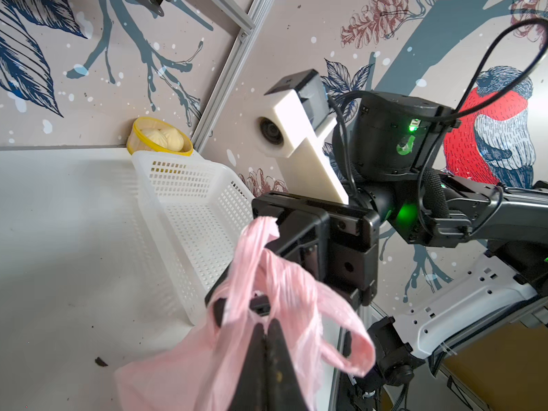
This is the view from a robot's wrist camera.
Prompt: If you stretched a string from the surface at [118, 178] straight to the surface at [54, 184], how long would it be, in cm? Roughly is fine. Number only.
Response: 12

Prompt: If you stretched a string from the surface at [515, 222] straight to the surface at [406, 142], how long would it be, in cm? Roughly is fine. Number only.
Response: 17

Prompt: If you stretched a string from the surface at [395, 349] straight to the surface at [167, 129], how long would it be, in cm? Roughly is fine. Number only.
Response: 73

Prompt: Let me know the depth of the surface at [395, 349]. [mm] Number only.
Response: 431

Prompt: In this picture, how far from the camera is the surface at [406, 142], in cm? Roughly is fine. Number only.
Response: 19

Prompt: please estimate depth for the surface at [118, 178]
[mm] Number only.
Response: 503

